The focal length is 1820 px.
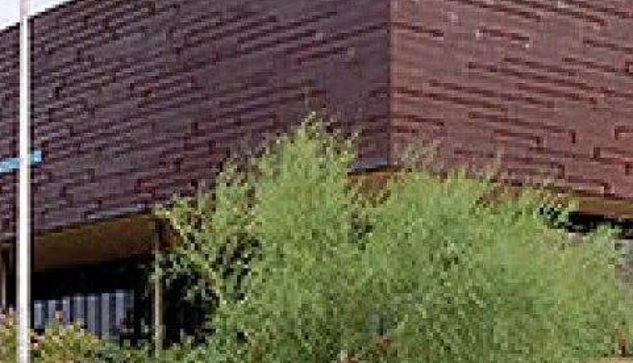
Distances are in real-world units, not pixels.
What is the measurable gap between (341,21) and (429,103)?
2501 millimetres

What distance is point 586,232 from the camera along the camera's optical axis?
150 ft

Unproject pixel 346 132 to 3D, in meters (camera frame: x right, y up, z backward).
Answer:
(0.60, 0.97, -36.01)

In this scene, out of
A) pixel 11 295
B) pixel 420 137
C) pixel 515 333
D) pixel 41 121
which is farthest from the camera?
pixel 11 295

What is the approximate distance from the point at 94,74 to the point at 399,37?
39.4 ft

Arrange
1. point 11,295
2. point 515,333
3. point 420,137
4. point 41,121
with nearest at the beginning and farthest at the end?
point 515,333
point 420,137
point 41,121
point 11,295

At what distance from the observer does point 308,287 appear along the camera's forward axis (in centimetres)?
1830

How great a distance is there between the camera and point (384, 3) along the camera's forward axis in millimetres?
35611

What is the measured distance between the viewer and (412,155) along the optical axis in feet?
74.7

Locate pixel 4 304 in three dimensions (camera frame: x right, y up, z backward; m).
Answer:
(-9.73, -3.84, -56.72)

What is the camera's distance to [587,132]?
39.9 metres

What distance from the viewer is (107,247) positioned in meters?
54.9

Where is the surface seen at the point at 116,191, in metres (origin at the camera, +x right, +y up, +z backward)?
(-4.88, -0.24, -44.43)

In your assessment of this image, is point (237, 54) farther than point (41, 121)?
No

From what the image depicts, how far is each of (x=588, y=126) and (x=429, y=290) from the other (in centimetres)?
2257

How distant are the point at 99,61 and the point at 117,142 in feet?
7.28

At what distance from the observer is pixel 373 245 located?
1848 cm

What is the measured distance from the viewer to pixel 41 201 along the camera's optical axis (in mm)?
47950

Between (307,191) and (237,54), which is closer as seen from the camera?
(307,191)

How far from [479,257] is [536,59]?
2115cm

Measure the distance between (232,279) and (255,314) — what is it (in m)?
0.97

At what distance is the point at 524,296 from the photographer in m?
18.2

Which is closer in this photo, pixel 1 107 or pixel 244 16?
pixel 244 16
